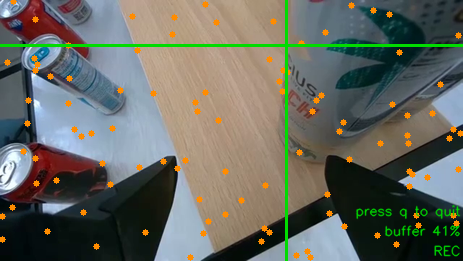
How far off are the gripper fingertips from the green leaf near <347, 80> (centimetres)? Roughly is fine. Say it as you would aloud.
five centimetres

